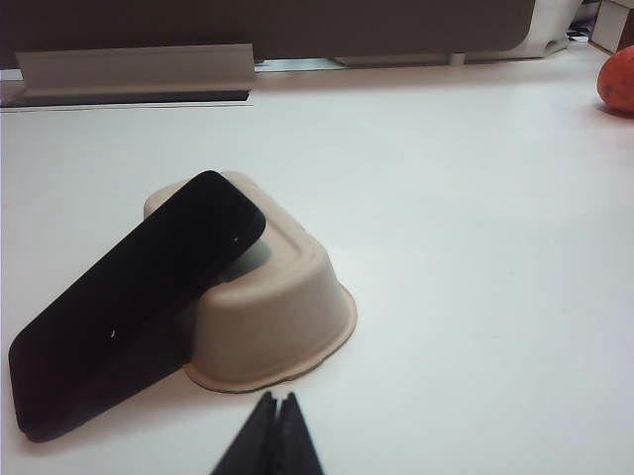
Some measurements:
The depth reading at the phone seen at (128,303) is 24 centimeters.
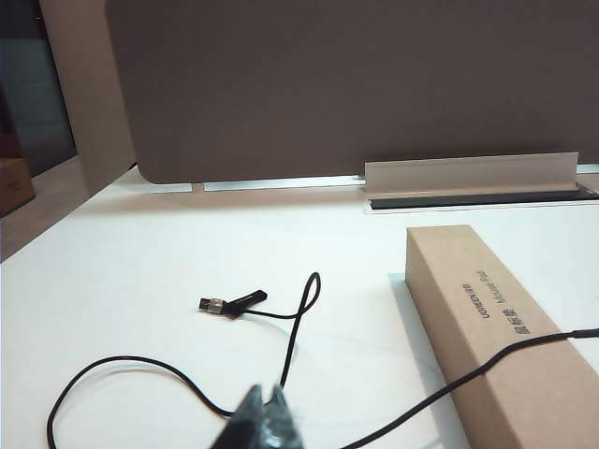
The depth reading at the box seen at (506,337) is 28 centimeters.
